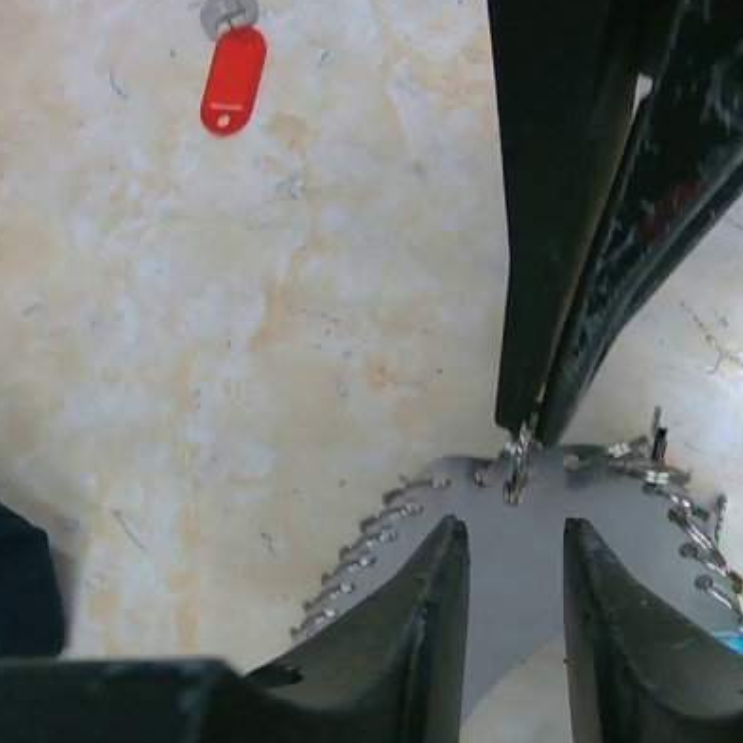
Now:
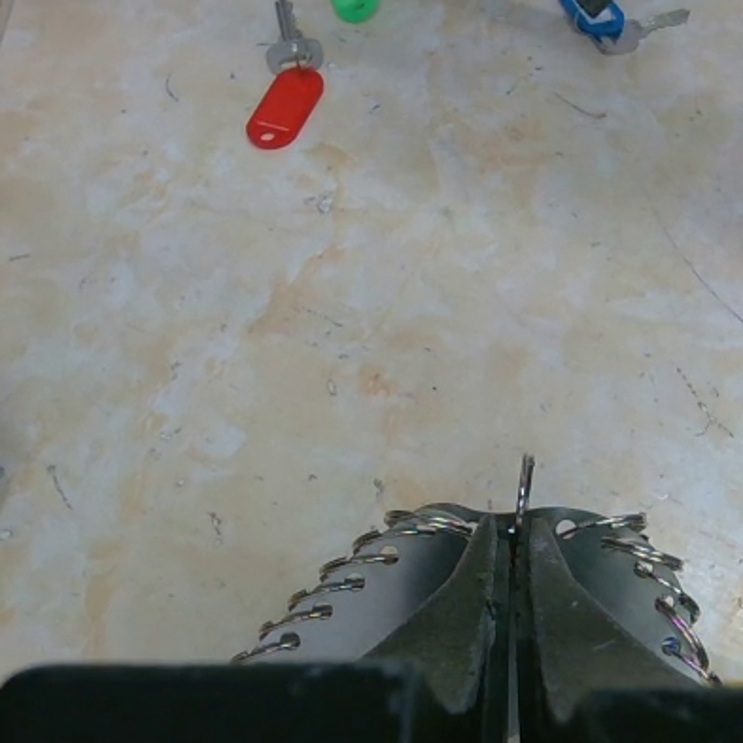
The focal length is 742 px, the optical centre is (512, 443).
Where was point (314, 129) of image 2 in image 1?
[268, 99]
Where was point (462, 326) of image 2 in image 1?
[455, 297]
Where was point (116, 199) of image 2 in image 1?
[99, 226]
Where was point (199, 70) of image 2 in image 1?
[139, 55]
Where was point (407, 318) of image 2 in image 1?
[400, 299]
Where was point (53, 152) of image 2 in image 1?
[29, 187]
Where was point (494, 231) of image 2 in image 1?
[471, 180]
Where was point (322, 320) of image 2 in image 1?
[319, 318]
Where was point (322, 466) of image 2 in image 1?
[349, 470]
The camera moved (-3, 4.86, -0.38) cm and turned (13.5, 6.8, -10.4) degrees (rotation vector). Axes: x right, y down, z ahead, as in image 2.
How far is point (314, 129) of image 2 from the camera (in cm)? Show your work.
Match in image 1: (268, 99)
Lens distortion: small
Corrected for the turn = (268, 99) rotated by (-13.5, -6.8, 10.4) degrees = (241, 241)
Shift in y = 241 - 129 = 112 px
Pixels from centre = 241 - 443 = -202 px
Depth = (focal length * move down - pixels from centre * move ahead) / shift = (742 * 4.86 - (-202) * (-0.38)) / 112 = (3606.12 - 76.76) / 112 = 3529.36 / 112 = 31.5 cm
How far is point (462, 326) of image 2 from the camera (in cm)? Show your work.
Match in image 1: (455, 297)
Lens distortion: small
Corrected for the turn = (455, 297) rotated by (-13.5, -6.8, 10.4) degrees = (379, 456)
Shift in y = 456 - 326 = 130 px
Pixels from centre = 456 - 443 = 13 px
Depth = (focal length * move down - pixels from centre * move ahead) / shift = (742 * 4.86 - 13 * (-0.38)) / 130 = (3606.12 - (-4.94)) / 130 = 3611.06 / 130 = 27.8 cm
